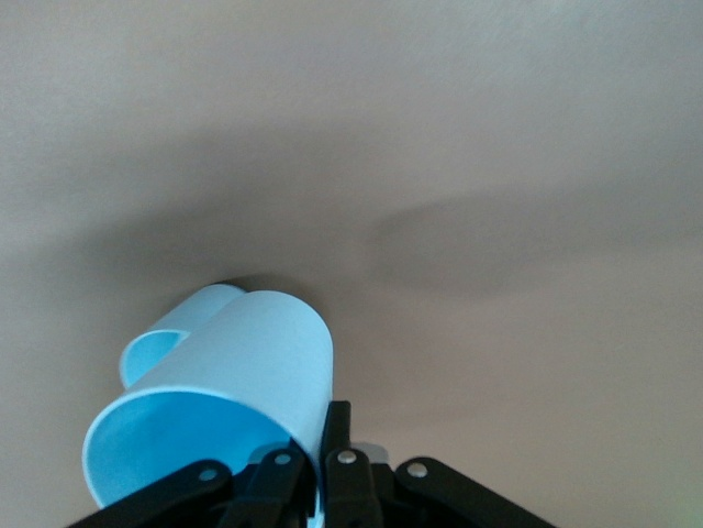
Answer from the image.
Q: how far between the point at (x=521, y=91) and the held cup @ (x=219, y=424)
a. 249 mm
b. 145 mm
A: a. 249 mm
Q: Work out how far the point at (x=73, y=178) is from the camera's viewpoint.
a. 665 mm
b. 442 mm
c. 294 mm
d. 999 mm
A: c. 294 mm
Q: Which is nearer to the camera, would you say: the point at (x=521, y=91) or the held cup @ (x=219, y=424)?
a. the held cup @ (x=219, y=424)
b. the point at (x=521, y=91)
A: a. the held cup @ (x=219, y=424)
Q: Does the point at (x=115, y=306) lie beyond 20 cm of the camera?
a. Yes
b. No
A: a. Yes
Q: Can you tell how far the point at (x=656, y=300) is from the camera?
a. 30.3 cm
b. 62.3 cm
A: a. 30.3 cm
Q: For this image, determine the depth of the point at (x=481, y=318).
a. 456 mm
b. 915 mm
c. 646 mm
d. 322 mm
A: d. 322 mm
